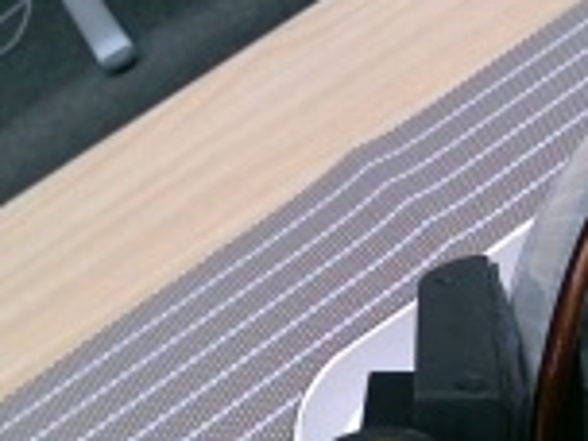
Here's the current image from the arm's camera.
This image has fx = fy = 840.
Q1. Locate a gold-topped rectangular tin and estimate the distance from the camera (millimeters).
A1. I don't see any gold-topped rectangular tin in this image.

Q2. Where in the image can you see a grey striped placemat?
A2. x=110, y=408

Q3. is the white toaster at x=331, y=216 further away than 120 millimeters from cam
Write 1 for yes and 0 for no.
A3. I can't answer that: there isn't a white toaster in the photo.

